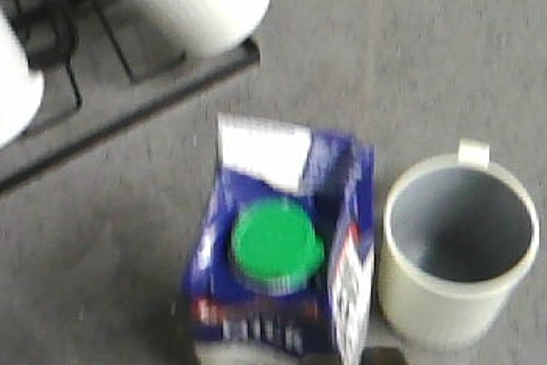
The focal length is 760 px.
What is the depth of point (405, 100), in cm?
56.2
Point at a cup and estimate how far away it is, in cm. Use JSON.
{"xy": [424, 292], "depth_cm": 39.8}
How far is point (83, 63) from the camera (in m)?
0.564
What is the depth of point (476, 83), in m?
0.568
